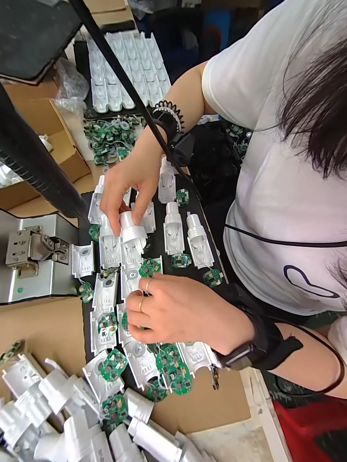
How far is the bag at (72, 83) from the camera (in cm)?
41.5
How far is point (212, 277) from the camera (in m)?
0.288
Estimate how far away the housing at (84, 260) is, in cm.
29.7
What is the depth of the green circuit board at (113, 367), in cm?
23.6
